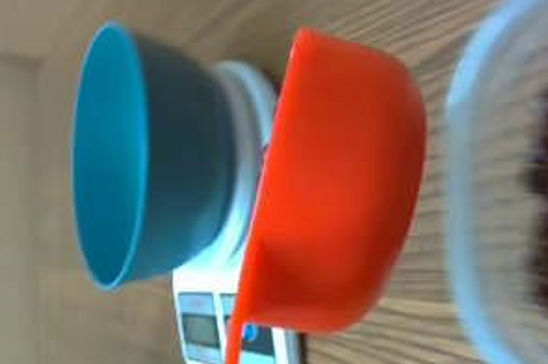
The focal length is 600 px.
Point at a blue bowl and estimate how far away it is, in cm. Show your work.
Position in the image: (153, 129)
Edge pixels: (153, 41), (153, 275)
Size in pixels = 275 - 41 = 234 px
Actual size ≈ 13.4 cm
Depth = focal length × actual size / size in pixels = 600 × 13.4 / 234 = 34.4 cm
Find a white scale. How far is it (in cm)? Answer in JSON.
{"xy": [207, 277], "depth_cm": 43.7}
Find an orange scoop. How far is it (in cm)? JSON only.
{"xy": [342, 171], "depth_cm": 10.4}
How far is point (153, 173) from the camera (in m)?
0.318
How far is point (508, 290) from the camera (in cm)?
17.0
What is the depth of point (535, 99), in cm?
17.1
